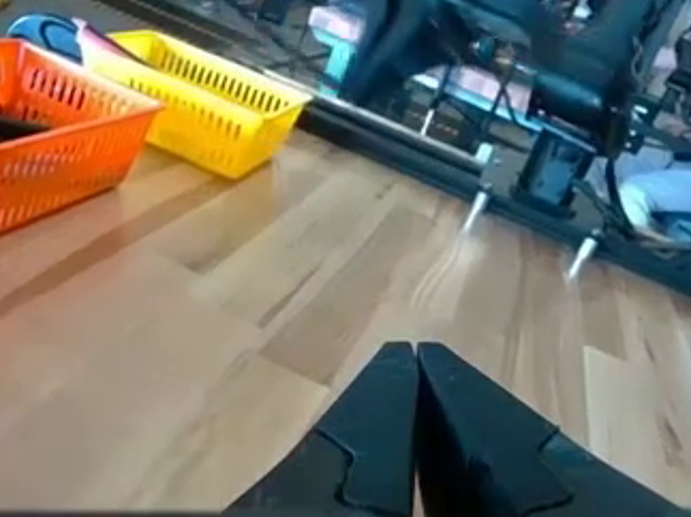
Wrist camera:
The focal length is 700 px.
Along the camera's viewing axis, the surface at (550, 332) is 47.1 cm out.
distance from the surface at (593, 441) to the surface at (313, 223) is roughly 23.6 cm
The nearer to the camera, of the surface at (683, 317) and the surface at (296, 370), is the surface at (296, 370).
